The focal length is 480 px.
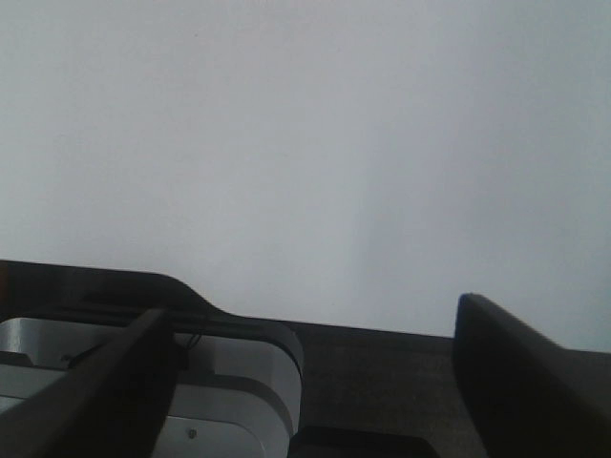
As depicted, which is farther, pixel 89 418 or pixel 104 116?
pixel 104 116

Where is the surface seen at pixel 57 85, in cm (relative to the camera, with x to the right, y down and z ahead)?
(-17.1, -8.7, 33.2)

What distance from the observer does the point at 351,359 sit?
109.4 cm

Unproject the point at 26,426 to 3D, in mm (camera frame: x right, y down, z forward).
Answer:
(-41, 31, 70)

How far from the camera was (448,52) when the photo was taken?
0.314m

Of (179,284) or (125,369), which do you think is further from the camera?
(179,284)

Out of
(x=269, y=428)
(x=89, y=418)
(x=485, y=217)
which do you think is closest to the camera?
(x=89, y=418)

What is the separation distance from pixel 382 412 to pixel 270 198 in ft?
3.051

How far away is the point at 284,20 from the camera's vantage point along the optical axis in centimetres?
32.1

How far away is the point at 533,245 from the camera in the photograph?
30.9 cm

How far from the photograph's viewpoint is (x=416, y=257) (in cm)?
31.4

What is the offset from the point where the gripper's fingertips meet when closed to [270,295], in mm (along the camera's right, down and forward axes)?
(-24, 25, 201)

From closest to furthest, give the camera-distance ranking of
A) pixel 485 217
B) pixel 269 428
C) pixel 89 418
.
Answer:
pixel 89 418, pixel 485 217, pixel 269 428

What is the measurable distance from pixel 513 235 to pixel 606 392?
0.820 ft

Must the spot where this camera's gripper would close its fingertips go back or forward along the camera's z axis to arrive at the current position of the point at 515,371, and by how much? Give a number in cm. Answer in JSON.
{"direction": "back", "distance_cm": 3.0}

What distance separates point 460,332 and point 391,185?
0.207m

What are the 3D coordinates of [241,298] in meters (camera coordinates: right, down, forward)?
(-0.044, 0.058, 0.322)

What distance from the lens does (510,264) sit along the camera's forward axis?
12.19 inches

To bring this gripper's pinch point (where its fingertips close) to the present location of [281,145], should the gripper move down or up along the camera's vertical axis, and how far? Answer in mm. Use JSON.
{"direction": "up", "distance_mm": 76}

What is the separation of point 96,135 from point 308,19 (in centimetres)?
16.4

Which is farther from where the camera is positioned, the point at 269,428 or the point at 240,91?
the point at 269,428

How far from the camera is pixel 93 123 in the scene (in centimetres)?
33.0

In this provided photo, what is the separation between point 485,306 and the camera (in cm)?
11.1

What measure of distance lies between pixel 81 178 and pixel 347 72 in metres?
0.195

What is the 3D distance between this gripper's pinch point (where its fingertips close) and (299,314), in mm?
203

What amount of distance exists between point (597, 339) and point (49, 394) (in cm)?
32.4

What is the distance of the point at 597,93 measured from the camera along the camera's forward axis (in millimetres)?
307
